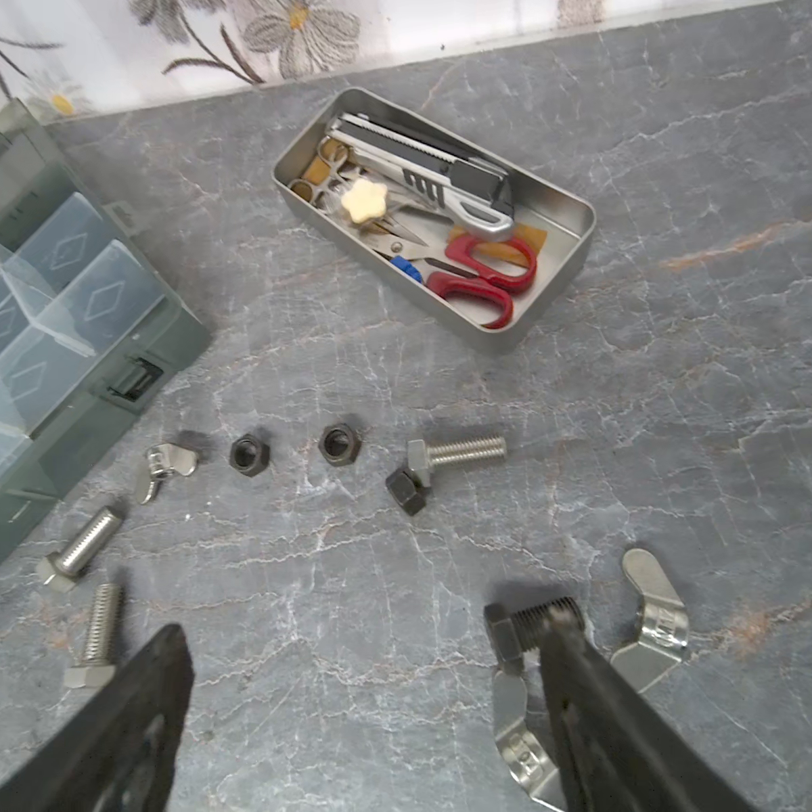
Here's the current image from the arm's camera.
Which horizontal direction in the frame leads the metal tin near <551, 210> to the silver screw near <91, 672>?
left
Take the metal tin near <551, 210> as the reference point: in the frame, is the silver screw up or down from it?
down
